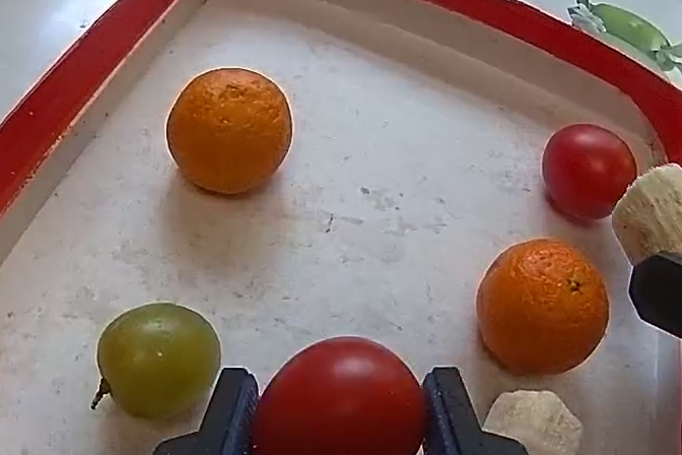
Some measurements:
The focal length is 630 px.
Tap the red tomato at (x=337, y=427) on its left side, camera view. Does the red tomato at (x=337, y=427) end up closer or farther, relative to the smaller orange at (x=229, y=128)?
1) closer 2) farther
2
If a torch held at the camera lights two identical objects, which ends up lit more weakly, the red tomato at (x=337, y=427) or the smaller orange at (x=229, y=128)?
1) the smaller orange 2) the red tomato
1
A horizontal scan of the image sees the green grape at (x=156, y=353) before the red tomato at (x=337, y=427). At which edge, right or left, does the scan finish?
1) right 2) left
1
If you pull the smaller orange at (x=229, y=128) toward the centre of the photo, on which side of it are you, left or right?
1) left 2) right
2
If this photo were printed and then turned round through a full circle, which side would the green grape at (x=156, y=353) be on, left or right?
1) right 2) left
2
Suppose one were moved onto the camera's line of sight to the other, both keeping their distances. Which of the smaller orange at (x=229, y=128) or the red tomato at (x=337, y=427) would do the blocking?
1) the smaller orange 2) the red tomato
2
